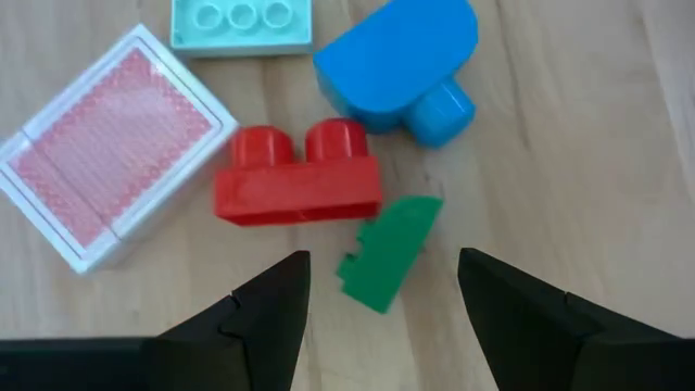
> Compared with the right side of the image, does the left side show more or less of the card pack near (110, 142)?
more
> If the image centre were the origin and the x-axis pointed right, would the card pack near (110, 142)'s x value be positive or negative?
negative
